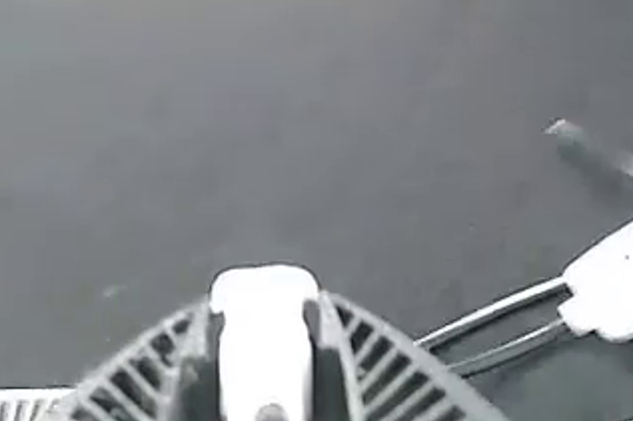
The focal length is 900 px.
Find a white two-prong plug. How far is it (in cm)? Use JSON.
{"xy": [260, 360], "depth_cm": 11.4}
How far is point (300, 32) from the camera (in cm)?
48.7
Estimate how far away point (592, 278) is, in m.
0.297
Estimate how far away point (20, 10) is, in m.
0.668
